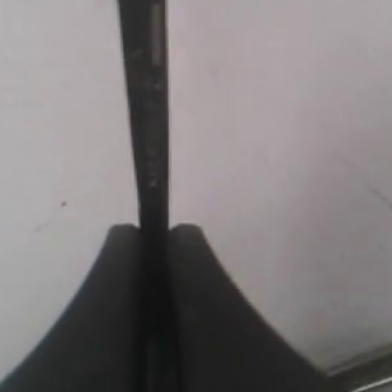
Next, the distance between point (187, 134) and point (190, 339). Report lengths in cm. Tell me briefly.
approx 7.7 cm
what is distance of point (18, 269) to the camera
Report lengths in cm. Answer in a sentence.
It's about 15.9 cm away.
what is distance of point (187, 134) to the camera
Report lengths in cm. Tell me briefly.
Depth: 15.2 cm.
